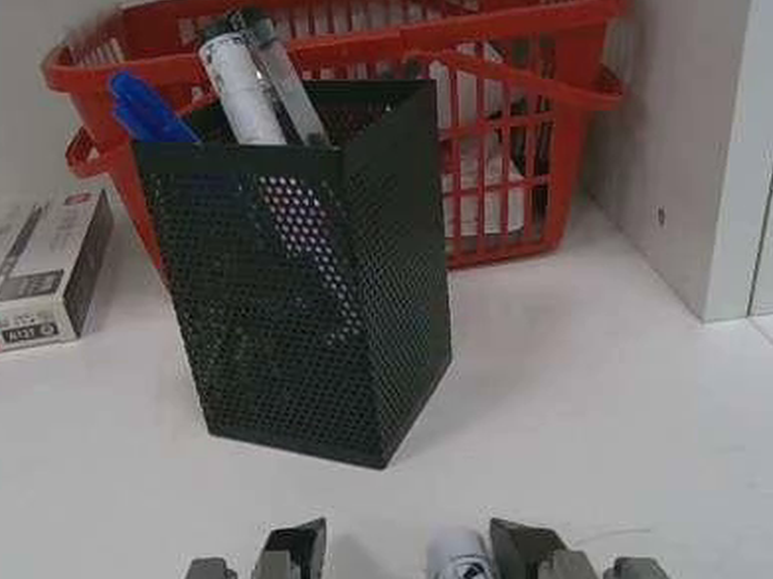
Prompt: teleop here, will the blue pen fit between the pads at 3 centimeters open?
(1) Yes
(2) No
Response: 1

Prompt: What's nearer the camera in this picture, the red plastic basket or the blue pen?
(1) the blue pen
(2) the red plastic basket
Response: 1

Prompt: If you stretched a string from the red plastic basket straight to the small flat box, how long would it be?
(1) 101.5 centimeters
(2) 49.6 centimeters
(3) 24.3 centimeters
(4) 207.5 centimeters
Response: 3

